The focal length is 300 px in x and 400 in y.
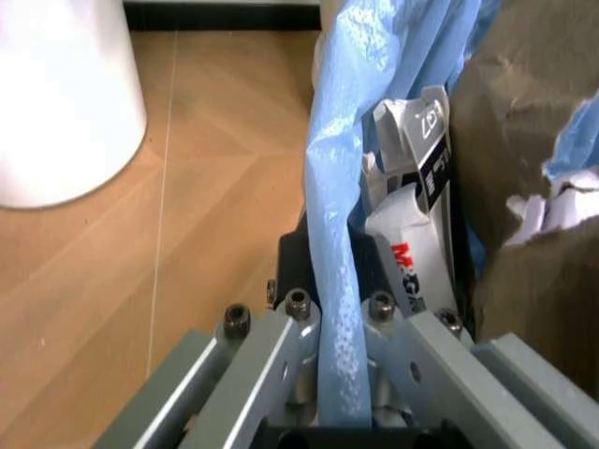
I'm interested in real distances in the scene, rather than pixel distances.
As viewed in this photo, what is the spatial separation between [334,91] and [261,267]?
0.478m

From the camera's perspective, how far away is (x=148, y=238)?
57.1cm

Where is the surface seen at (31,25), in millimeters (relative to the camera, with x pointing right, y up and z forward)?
(-385, 217, 431)

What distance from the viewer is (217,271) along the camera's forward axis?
0.548 metres

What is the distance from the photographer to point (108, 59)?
1.790 ft

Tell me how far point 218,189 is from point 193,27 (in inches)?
20.88

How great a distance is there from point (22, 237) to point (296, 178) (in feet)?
1.734

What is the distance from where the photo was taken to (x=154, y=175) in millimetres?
650

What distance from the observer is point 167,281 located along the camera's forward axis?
0.532m

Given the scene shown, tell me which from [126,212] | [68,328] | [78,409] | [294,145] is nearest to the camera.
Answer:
[78,409]

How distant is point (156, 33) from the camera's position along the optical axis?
0.931 metres

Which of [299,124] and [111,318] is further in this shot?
[299,124]

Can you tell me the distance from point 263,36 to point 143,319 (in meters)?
0.769

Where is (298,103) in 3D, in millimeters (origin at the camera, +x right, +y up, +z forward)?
(0, 249, 815)

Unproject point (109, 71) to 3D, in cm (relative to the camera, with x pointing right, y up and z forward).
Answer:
(-35.1, 21.5, 55.3)

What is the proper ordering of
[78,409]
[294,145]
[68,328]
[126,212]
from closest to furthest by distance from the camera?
[78,409] → [68,328] → [126,212] → [294,145]

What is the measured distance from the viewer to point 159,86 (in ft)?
2.646

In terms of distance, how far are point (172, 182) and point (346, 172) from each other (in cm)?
62.3

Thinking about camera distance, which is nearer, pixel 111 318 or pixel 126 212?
pixel 111 318

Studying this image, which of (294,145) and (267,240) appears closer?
(267,240)

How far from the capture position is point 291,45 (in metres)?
0.965

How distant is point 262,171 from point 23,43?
0.417 m

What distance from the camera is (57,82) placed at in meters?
0.483
